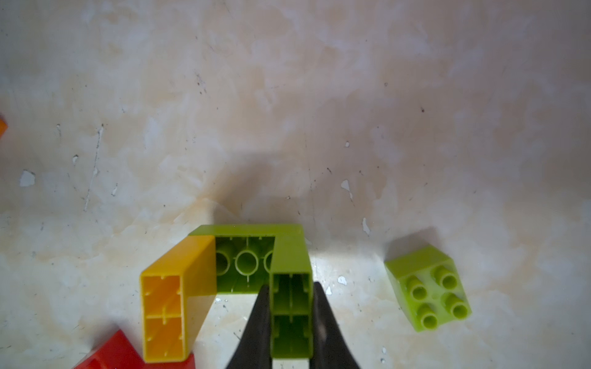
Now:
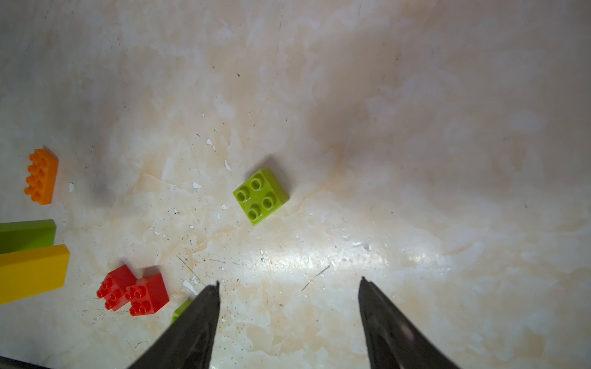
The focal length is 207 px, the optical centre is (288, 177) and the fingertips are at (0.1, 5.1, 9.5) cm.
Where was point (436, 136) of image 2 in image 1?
out of view
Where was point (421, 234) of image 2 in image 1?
out of view
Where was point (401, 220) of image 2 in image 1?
out of view
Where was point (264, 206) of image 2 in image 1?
[453, 313]
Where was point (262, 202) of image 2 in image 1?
[452, 308]
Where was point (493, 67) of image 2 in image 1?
out of view
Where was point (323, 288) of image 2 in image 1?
out of view
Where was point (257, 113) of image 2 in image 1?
[436, 169]
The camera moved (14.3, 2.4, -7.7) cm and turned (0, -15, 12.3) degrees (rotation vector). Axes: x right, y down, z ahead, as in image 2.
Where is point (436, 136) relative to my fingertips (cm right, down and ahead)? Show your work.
In image 1: out of view, so can't triangulate
Depth ≈ 13.9 cm
Right of the camera ≈ 10.0 cm
Down from the camera ≈ -2.6 cm
From the fingertips = (right, down, depth) − fingertips = (10.0, -2.6, 13.9) − (0.1, 5.1, 9.5) = (9.9, -7.7, 4.4) cm
Is that point where the fingertips would close? no
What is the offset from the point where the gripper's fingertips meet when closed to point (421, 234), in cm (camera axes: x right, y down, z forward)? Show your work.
In image 1: out of view, so can't triangulate
Depth ≈ 14.8 cm
Right of the camera ≈ 9.6 cm
Down from the camera ≈ 3.8 cm
From the fingertips = (right, down, depth) − fingertips = (9.6, 3.8, 14.8) − (0.1, 5.1, 9.5) = (9.5, -1.3, 5.3) cm
Is that point where the fingertips would close? no
